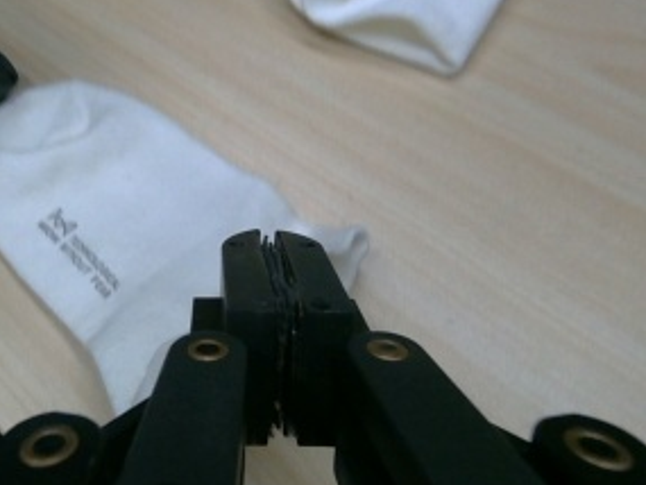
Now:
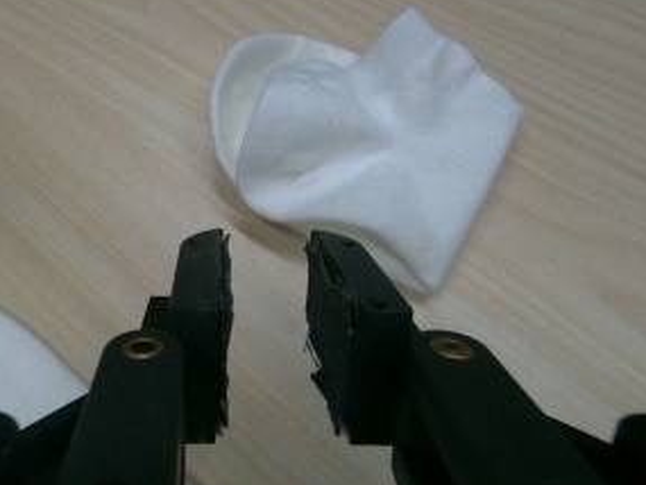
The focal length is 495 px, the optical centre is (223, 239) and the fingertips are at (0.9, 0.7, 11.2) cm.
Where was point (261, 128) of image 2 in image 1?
out of view
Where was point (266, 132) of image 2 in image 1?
out of view
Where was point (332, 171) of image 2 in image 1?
out of view
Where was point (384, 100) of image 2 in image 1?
out of view
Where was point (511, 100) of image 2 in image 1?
out of view
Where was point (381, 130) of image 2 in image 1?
out of view
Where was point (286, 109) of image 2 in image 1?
out of view
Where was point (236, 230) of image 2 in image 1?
[300, 44]
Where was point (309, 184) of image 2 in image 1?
[358, 0]
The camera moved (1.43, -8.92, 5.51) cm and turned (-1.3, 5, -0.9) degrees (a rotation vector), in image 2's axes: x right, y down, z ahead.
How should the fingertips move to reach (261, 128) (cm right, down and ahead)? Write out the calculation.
In image 1: out of view, so can't triangulate
Depth ≈ 15.1 cm
Right of the camera = (x - centre x) · depth / focal length = (261 - 223) · 15.1 / 495 = 1.2 cm
Down from the camera = (y - centre y) · depth / focal length = (128 - 239) · 15.1 / 495 = -3.4 cm
From the fingertips = (right, down, depth) - fingertips = (1.2, -3.4, 15.1) - (0.9, 0.7, 11.2) = (0.3, -4.1, 3.9) cm
Would closing now pinch that exact spot? no
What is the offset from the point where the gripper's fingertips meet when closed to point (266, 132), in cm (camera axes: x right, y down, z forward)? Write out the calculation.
In image 1: out of view, so can't triangulate
Depth ≈ 15.2 cm
Right of the camera = (x - centre x) · depth / focal length = (266 - 223) · 15.2 / 495 = 1.3 cm
Down from the camera = (y - centre y) · depth / focal length = (132 - 239) · 15.2 / 495 = -3.3 cm
From the fingertips = (right, down, depth) - fingertips = (1.3, -3.3, 15.2) - (0.9, 0.7, 11.2) = (0.4, -4.0, 4.0) cm
Would closing now pinch that exact spot? no
